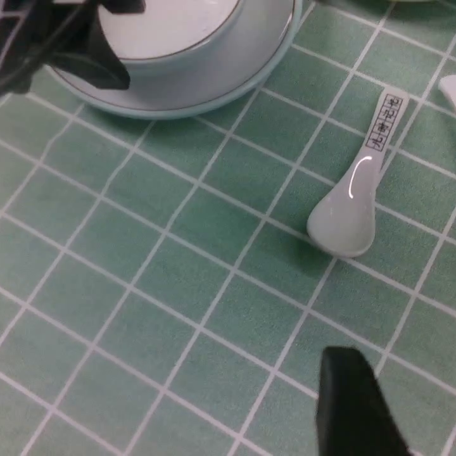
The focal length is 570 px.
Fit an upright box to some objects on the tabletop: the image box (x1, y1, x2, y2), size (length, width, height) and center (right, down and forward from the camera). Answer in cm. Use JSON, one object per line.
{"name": "white ceramic spoon", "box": [307, 88, 409, 257], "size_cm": [12.2, 3.6, 2.5], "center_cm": [8.5, -3.3, 34.6]}

